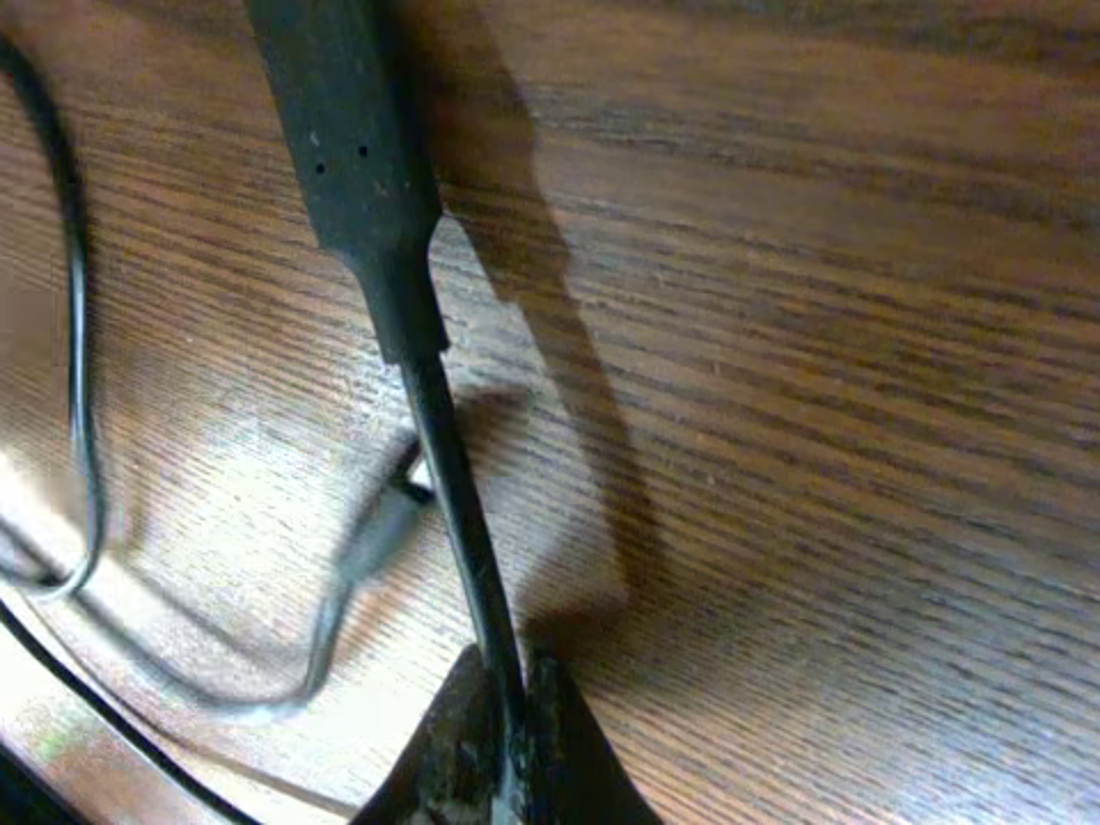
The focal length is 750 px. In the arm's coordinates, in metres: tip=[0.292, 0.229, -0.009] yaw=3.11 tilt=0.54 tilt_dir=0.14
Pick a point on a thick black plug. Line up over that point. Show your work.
Thick black plug: pixel (344, 115)
Where the gripper would land: (533, 662)
Gap right in the picture ≈ -0.014 m
Gap up in the picture ≈ 0.068 m
Picture right, in the arm's axes = (cos(yaw), sin(yaw)) = (cos(3.11), sin(3.11)) = (-1.000, 0.032)
Picture up, in the arm's axes = (-sin(yaw), cos(yaw)) = (-0.032, -1.000)
Move = gap right * picture right + gap up * picture up = -0.014 * (-1.000, 0.032) + 0.068 * (-0.032, -1.000) = (0.012, -0.068) m
Target = tip + move = (0.292, 0.229) + (0.012, -0.068) = (0.304, 0.161) m
Length of the move = sqrt(0.012^2 + (-0.068)^2) = 0.069 m
Already lined up (within 0.02 m)? 0.069 >= 0.02, so no
